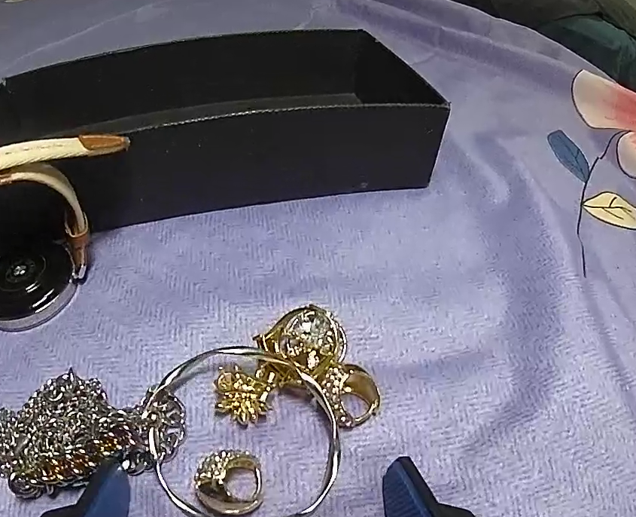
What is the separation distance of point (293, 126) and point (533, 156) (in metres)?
0.149

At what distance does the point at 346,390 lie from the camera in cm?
12.6

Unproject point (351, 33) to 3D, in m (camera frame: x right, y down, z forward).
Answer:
(0.022, -0.126, 0.238)

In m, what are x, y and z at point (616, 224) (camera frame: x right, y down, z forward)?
(0.159, -0.025, 0.209)

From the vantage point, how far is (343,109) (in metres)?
0.169

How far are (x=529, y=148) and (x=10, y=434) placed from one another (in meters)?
0.280

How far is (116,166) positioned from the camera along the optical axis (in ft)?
0.521

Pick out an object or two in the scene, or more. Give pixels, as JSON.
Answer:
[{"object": "silver chain", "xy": [60, 429]}, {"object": "silver hoop", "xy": [248, 437]}]

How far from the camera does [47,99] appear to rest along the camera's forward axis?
0.212m

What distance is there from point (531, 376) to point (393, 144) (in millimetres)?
105

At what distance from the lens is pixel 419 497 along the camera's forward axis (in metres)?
0.090

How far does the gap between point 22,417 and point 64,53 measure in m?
0.306

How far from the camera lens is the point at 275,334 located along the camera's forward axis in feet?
0.442

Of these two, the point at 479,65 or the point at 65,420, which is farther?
the point at 479,65

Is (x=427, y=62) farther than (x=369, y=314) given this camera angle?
Yes

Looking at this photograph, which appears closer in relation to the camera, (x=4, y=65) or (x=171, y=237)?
(x=171, y=237)

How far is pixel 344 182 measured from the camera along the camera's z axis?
19.5cm

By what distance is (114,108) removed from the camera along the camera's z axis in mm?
230
